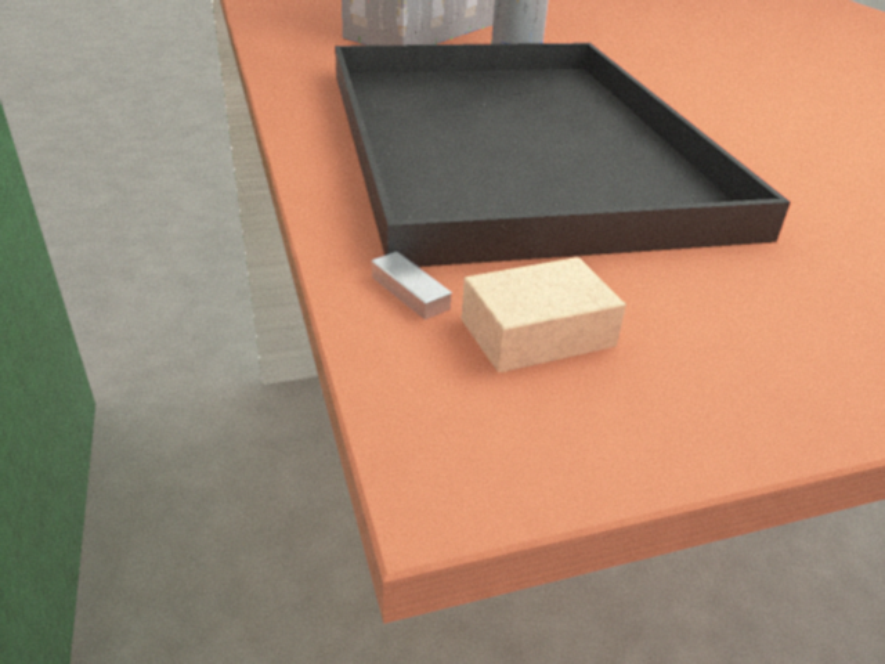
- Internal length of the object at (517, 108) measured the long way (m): 0.343
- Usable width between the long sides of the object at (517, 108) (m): 0.244
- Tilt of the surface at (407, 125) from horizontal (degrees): 0
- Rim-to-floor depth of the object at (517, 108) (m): 0.024
